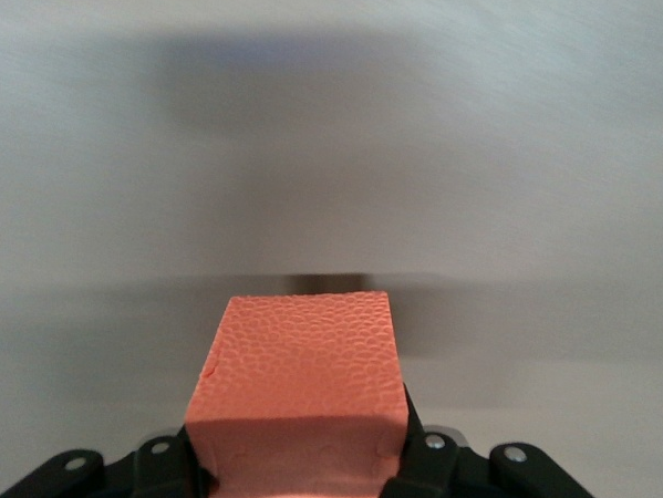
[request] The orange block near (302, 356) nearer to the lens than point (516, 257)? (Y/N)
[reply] Y
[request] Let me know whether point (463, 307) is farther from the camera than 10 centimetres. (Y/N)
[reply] Y
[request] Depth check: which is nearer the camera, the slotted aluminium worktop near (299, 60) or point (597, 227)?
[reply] I can't see the slotted aluminium worktop here.
